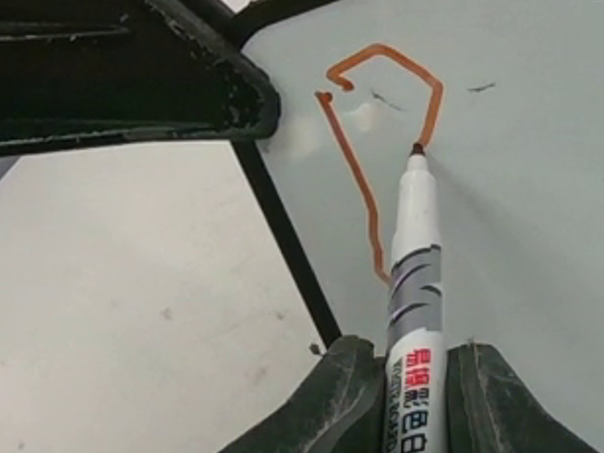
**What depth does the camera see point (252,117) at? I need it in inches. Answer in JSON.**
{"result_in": 7.6}

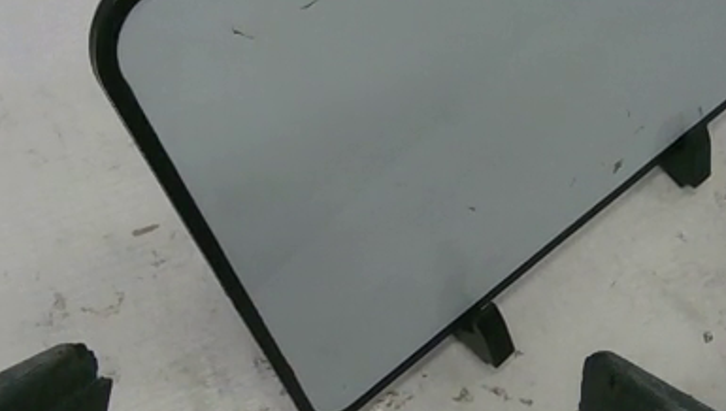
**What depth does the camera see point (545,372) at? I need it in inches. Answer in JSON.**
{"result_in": 14.7}

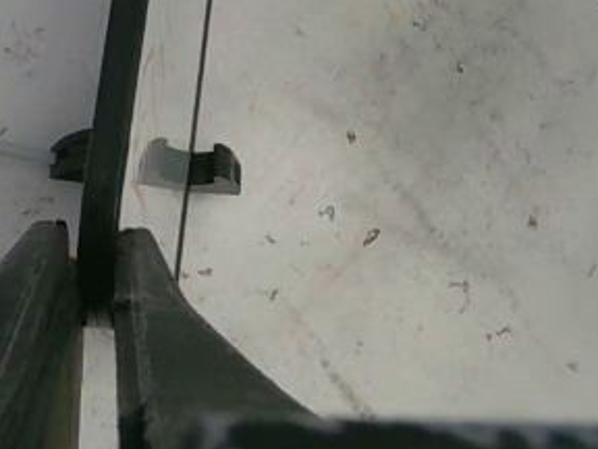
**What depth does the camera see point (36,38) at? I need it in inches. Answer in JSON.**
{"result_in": 13.0}

